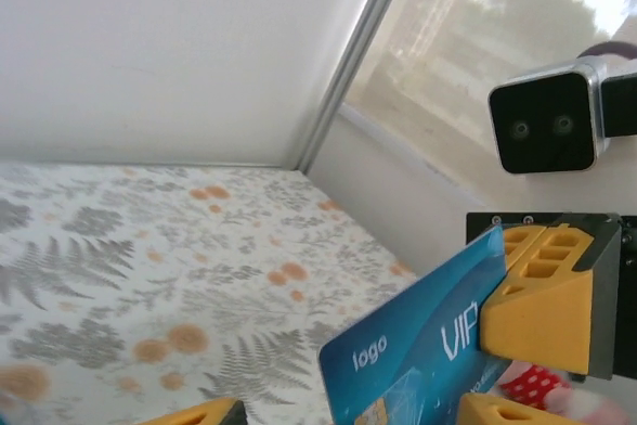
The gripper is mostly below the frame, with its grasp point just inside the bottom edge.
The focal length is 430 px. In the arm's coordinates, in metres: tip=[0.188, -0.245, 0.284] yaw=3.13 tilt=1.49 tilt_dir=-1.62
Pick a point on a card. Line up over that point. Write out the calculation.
Card: at (398, 371)
Going straight down, the gripper lands at: (349, 419)
Error right in the picture ~ 0.012 m
Error up in the picture ~ 0.017 m
Picture right, in the arm's axes = (cos(yaw), sin(yaw)) = (cos(3.13), sin(3.13)) = (-1.000, 0.012)
Picture up, in the arm's axes = (-sin(yaw), cos(yaw)) = (-0.012, -1.000)
Move = error right * picture right + error up * picture up = 0.012 * (-1.000, 0.012) + 0.017 * (-0.012, -1.000) = (-0.012, -0.017) m
Goal = tip + move = (0.188, -0.245) + (-0.012, -0.017) = (0.176, -0.262) m
Distance to move = sqrt((-0.012)**2 + (-0.017)**2) = 0.021 m
Lined up to begin with (within 0.02 m)? 0.021 >= 0.02, so no
